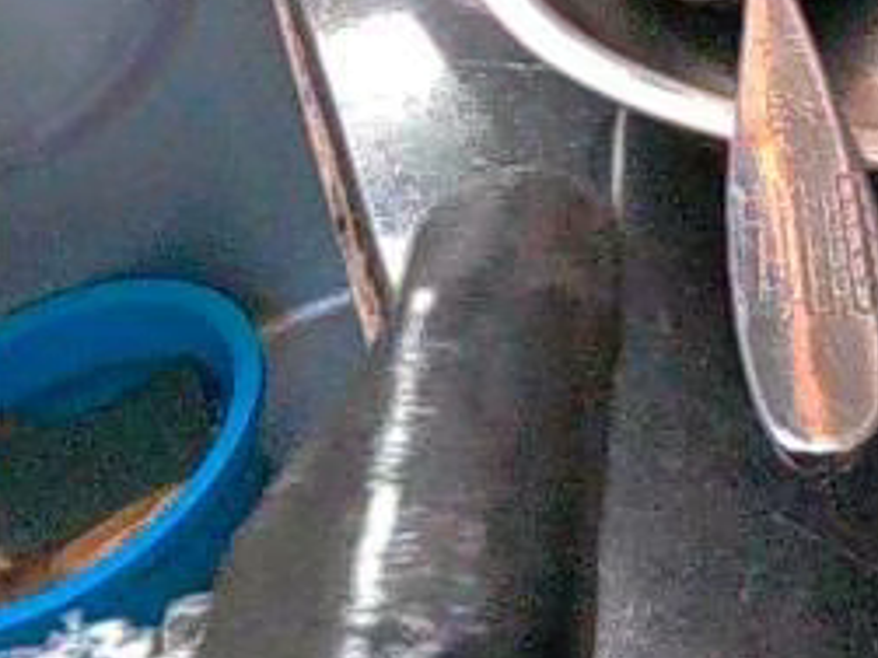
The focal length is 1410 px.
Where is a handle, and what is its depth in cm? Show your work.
Location: (806, 253)
Edges: (730, 225), (876, 208)
Apparent span = √((876 − 730)² + (225 − 208)²) = 147 px
True span ≈ 1.4 cm
Depth = focal length × true span ÷ apparent span = 1410 × 1.4 ÷ 147 = 13.4 cm
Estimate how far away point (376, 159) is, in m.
0.215
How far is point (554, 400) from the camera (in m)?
0.074
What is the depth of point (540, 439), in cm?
7.0
